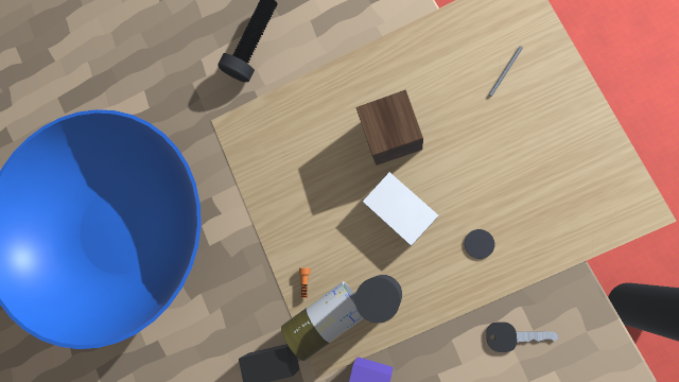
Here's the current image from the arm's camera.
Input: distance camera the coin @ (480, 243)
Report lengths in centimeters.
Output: 40.4 cm.
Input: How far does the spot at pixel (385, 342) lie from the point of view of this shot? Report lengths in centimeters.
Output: 40.6 cm.
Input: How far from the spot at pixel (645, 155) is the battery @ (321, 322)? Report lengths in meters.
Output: 1.006 m.
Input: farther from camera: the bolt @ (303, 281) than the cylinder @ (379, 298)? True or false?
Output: True.
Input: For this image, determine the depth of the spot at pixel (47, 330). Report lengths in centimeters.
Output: 40.3 cm.
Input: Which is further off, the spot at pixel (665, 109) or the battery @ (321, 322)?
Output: The spot at pixel (665, 109).
